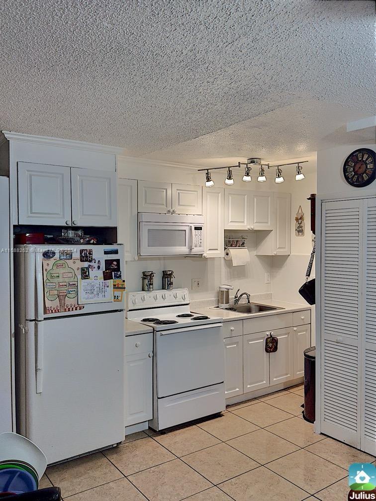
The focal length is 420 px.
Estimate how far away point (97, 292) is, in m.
3.168
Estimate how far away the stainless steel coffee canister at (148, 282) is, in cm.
418.8
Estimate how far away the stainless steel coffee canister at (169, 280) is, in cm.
433.2
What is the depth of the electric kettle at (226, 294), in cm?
474.6
